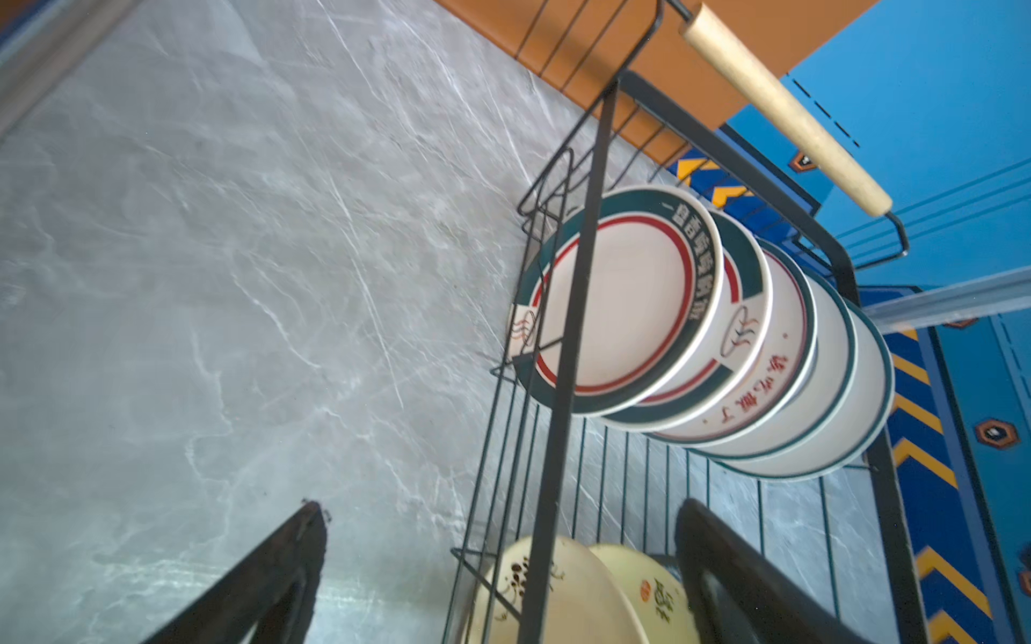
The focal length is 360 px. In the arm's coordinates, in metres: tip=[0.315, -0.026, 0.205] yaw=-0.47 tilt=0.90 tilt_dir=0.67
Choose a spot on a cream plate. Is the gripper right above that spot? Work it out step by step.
Cream plate: pixel (771, 383)
Where the gripper would land: (372, 476)
Gap right in the picture ~ 0.233 m
Gap up in the picture ~ 0.056 m
Picture right, in the arm's axes = (cos(yaw), sin(yaw)) = (cos(-0.47), sin(-0.47)) = (0.892, -0.453)
Picture up, in the arm's axes = (-sin(yaw), cos(yaw)) = (0.453, 0.892)
Move = gap right * picture right + gap up * picture up = 0.233 * (0.892, -0.453) + 0.056 * (0.453, 0.892) = (0.233, -0.056) m
Target = tip + move = (0.315, -0.026) + (0.233, -0.056) = (0.548, -0.082) m
Length of the move = sqrt(0.233**2 + (-0.056)**2) = 0.240 m
Lined up (within 0.02 m)? 0.240 >= 0.02, so no
